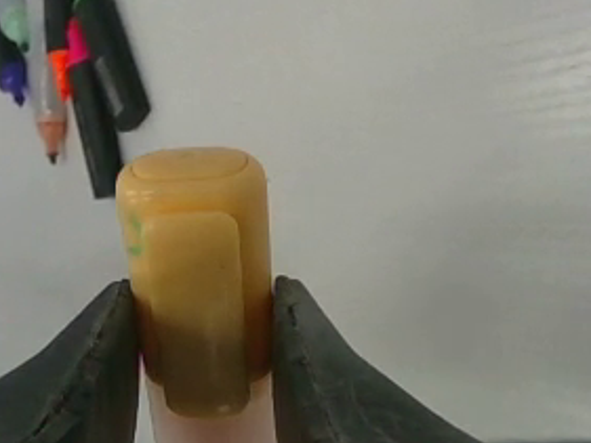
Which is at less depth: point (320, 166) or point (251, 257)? point (251, 257)
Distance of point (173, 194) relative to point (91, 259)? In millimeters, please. approximately 362 millimetres
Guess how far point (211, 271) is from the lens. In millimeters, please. approximately 129 millimetres
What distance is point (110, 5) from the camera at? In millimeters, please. approximately 420 millimetres
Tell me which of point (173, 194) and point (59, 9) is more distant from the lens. point (59, 9)
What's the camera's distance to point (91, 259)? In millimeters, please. approximately 473 millimetres
